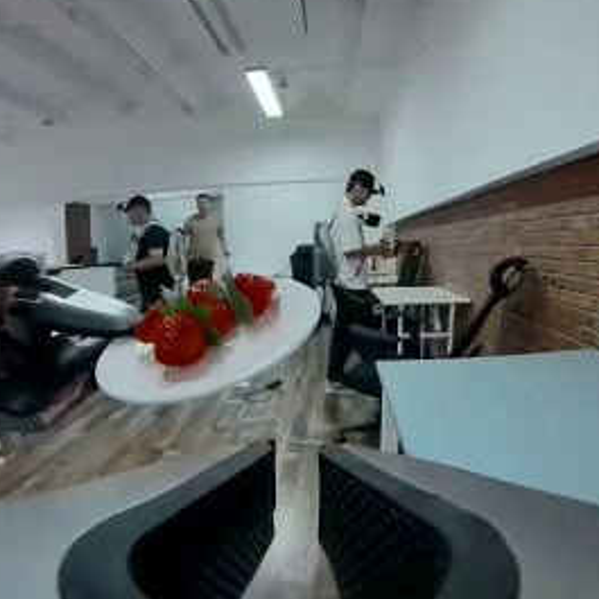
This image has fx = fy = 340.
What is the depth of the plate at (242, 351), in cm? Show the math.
Actual size ≈ 14.1 cm
Edge pixels: (104, 395), (319, 313)
Size in pixels = √((319 − 104)² + (395 − 313)²) = 230 px
Distance = focal length × actual size / size in pixels = 340 × 14.1 / 230 = 20.8 cm
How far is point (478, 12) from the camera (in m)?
1.309
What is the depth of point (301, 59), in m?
3.022
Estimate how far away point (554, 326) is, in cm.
115.9
